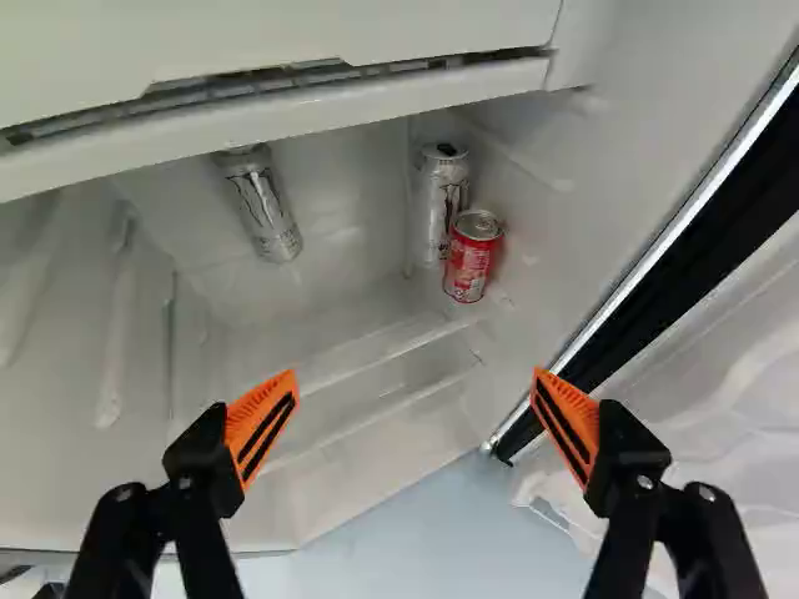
How broad is the red can located at x=472, y=255? In cm, please. Answer in a sentence. Answer: The real width of the red can located at x=472, y=255 is roughly 5 centimeters.
Report the longest visible dimension of the red can located at x=472, y=255. In cm, please. Answer in a sentence. Answer: Physically, the red can located at x=472, y=255 is about 11 centimeters in length.
The tall silver can located at x=441, y=201 — depth? In cm, please. Answer in a sentence. Answer: The camera is separated from the tall silver can located at x=441, y=201 by 33 centimeters.
Tell me the distance from the camera to the red can located at x=472, y=255. In cm, please. Answer in a sentence. Answer: From the viewpoint of this photo, the red can located at x=472, y=255 is 32 centimeters away.
